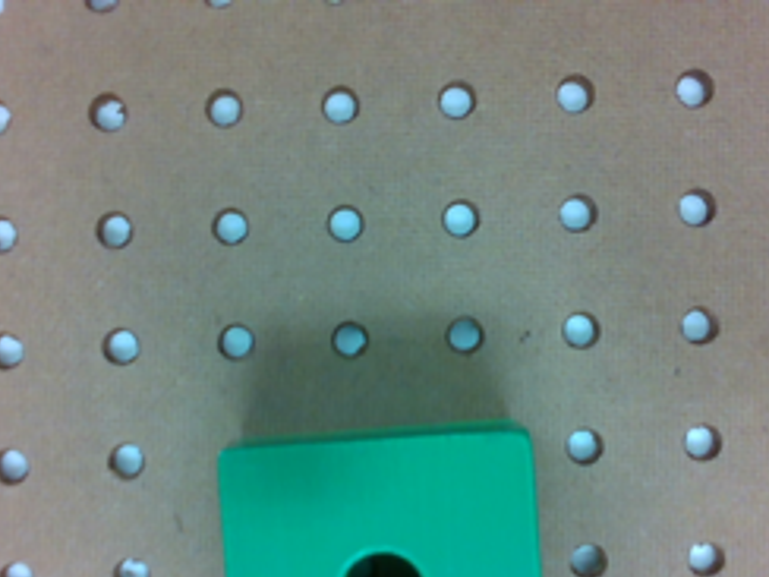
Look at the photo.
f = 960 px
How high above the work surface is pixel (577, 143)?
about 0 inches
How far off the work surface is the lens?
about 8 inches
